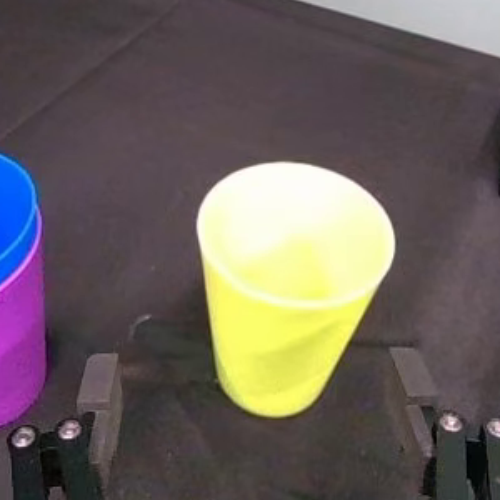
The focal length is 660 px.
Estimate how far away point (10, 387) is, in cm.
22.8
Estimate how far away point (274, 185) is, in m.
0.234
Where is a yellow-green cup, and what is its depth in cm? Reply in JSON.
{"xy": [295, 240], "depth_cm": 24.8}
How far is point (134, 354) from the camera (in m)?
0.269
